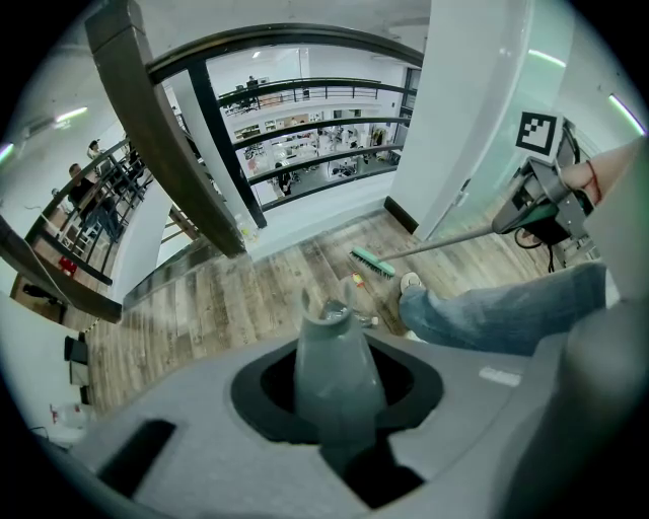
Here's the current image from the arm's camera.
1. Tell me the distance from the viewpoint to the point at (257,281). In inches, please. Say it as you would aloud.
Thirty-one inches.
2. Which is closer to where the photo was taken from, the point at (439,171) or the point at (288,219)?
The point at (439,171).
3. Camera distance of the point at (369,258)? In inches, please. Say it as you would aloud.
Twenty-eight inches.
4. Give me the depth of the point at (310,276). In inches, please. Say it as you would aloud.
Thirty-two inches.
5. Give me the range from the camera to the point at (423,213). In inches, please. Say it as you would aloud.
Thirty-two inches.
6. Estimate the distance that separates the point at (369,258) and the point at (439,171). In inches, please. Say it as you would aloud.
Twenty-two inches.
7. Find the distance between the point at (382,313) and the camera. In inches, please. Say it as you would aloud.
Twenty-seven inches.
